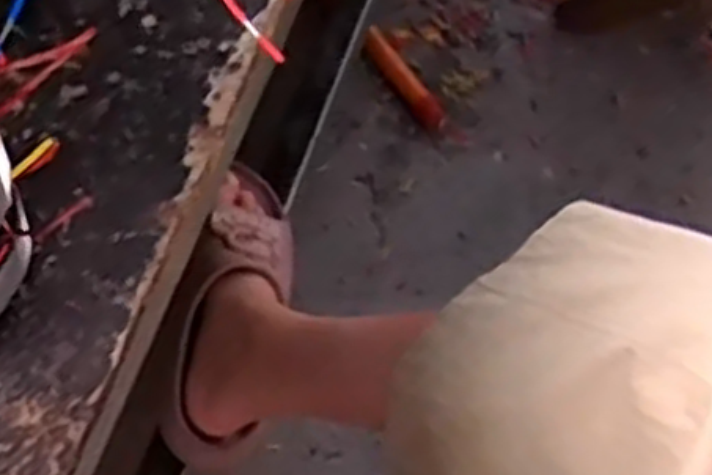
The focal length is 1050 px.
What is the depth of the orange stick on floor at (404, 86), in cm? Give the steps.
Edges: (366, 30), (441, 130)
Physical size ≈ 14.2 cm
Size in the image = √((441 - 366)² + (130 - 30)²) = 125 px
Distance = focal length · physical size / size in the image = 1050 · 14.2 / 125 = 119.3 cm
